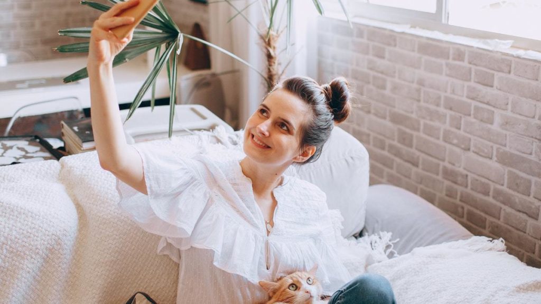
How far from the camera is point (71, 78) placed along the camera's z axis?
1.75 m

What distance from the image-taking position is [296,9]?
316 centimetres

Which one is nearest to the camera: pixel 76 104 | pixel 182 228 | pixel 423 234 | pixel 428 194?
pixel 182 228

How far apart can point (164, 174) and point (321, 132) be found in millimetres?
476

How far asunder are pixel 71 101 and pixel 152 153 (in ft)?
6.52

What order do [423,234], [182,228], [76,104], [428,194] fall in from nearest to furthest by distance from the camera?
[182,228] < [423,234] < [428,194] < [76,104]

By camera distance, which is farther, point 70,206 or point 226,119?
point 226,119

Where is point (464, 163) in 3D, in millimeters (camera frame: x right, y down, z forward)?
(819, 50, 2500)

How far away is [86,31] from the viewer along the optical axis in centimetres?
175

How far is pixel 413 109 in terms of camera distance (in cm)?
272

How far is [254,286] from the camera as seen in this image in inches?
63.1

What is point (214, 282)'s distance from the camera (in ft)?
5.19

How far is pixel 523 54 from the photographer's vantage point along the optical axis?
7.06 ft

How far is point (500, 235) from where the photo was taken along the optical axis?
240cm

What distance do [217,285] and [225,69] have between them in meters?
2.26

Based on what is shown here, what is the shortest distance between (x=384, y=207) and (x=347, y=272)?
566 mm

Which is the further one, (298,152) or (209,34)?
(209,34)

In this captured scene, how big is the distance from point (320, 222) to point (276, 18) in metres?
1.65

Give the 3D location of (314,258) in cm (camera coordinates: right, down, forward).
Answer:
(13, 31, 172)

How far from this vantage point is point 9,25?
4.12 metres

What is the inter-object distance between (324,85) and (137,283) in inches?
30.6

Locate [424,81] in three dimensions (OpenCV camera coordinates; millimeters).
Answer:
(685, -316, 2629)

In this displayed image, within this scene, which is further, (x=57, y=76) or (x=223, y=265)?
(x=57, y=76)
